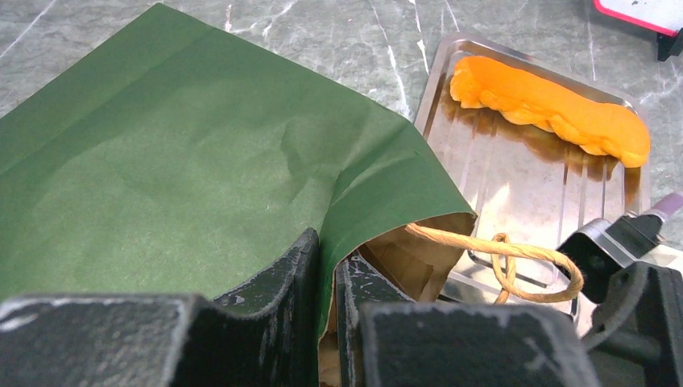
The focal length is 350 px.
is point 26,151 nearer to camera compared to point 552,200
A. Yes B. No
A

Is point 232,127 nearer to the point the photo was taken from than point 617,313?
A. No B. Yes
A

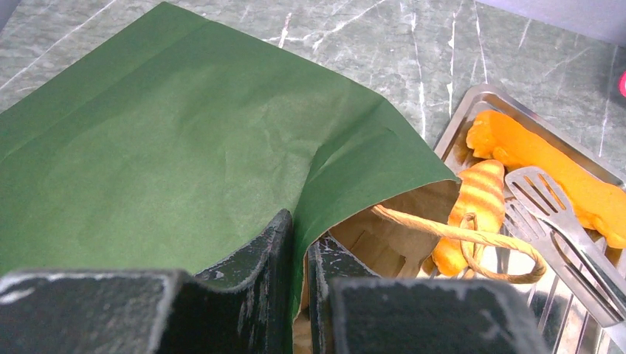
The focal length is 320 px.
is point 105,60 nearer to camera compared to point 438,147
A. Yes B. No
A

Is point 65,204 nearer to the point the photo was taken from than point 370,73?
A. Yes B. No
A

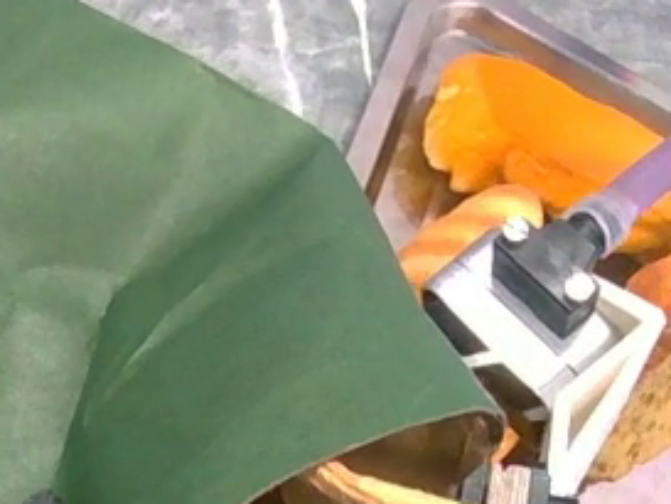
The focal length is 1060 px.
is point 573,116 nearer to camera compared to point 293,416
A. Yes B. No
B

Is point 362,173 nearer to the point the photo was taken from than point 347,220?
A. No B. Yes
A

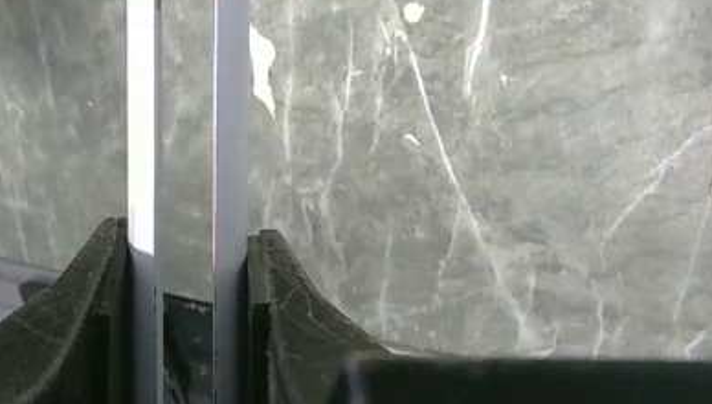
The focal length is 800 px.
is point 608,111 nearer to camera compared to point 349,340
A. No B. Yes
A

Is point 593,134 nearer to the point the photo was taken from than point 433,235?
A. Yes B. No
A

